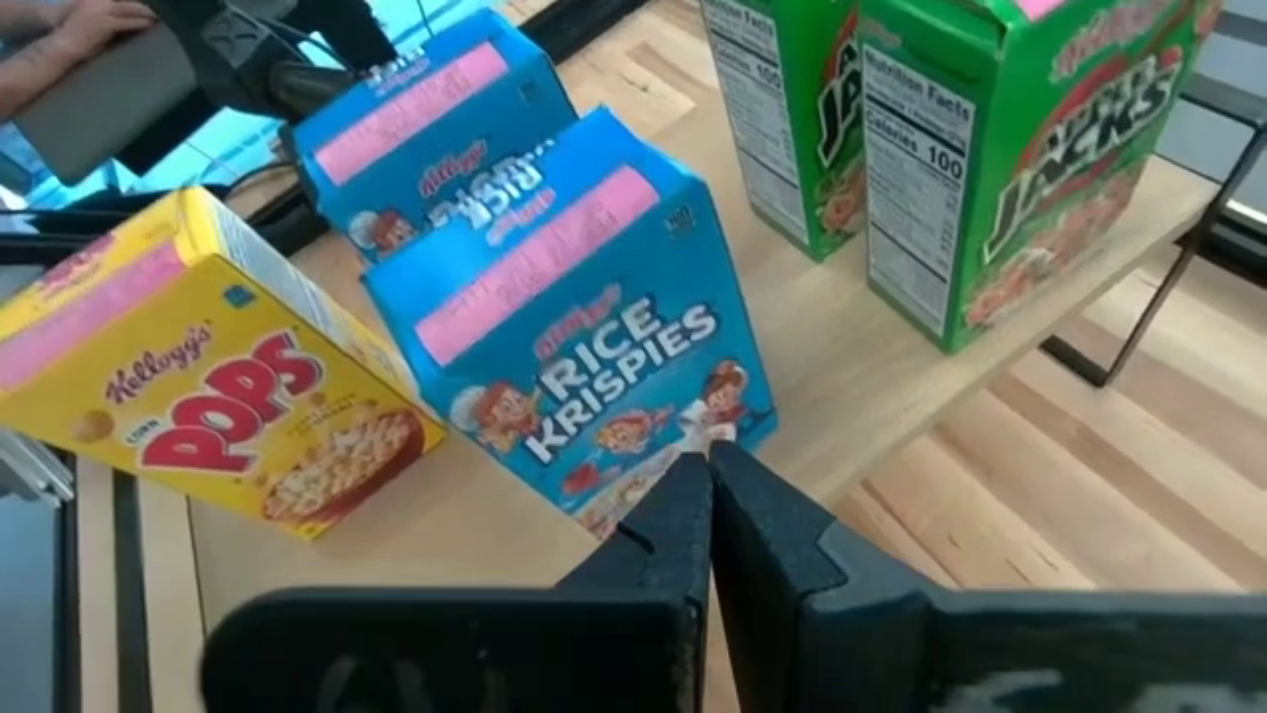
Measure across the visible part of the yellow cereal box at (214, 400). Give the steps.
True size ≈ 12.6 cm
Edge pixels: (58, 268), (346, 513)
Size in the image = √((346 − 58)² + (513 − 268)²) = 378 px
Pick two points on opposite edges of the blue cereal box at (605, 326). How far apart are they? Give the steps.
True size ≈ 7.1 cm
Edge pixels: (462, 429), (725, 241)
Size in the image = √((725 − 462)² + (429 − 241)²) = 323 px
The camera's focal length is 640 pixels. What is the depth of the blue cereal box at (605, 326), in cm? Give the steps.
Distance = focal length × true size / size in the image = 640 × 7.1 / 323 = 14.1 cm
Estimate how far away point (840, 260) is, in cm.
25.4
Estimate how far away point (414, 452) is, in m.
0.262
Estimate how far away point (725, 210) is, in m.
0.286
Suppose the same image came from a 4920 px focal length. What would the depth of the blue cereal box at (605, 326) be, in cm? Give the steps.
Distance = focal length × true size / size in the image = 4920 × 7.1 / 323 = 108.1 cm
